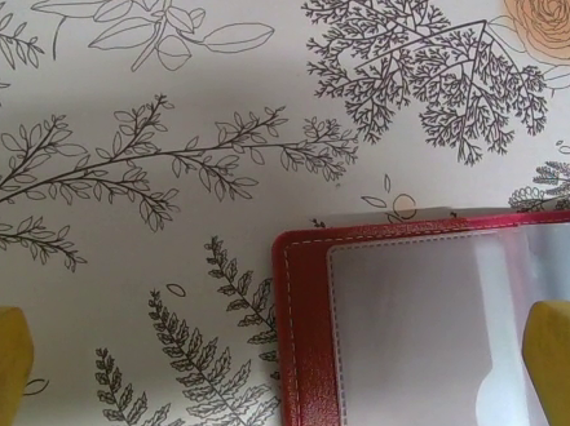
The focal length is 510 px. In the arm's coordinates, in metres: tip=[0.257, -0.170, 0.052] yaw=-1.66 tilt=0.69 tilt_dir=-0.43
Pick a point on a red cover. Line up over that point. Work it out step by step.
Red cover: pixel (300, 252)
Spot straight below the gripper: (238, 302)
Offset right in the image ≈ 0.017 m
Offset up in the image ≈ 0.013 m
Image right, in the arm's axes = (cos(yaw), sin(yaw)) = (cos(-1.66), sin(-1.66)) = (-0.089, -0.996)
Image up, in the arm's axes = (-sin(yaw), cos(yaw)) = (0.996, -0.089)
Move = offset right * image right + offset up * image up = 0.017 * (-0.089, -0.996) + 0.013 * (0.996, -0.089) = (0.011, -0.018) m
New position = tip + move = (0.257, -0.170) + (0.011, -0.018) = (0.268, -0.188) m
Distance to move = sqrt(0.011^2 + (-0.018)^2) = 0.021 m
Lined up to begin with (within 0.02 m)? 0.021 >= 0.02, so no
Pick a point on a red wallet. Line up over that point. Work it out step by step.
Red wallet: pixel (511, 244)
Spot straight below the gripper: (238, 302)
Offset right in the image ≈ 0.083 m
Offset up in the image ≈ 0.013 m
Image right, in the arm's axes = (cos(yaw), sin(yaw)) = (cos(-1.66), sin(-1.66)) = (-0.089, -0.996)
Image up, in the arm's axes = (-sin(yaw), cos(yaw)) = (0.996, -0.089)
Move = offset right * image right + offset up * image up = 0.083 * (-0.089, -0.996) + 0.013 * (0.996, -0.089) = (0.006, -0.084) m
New position = tip + move = (0.257, -0.170) + (0.006, -0.084) = (0.263, -0.254) m
Distance to move = sqrt(0.006^2 + (-0.084)^2) = 0.084 m
Lined up to begin with (within 0.02 m)? 0.084 >= 0.02, so no
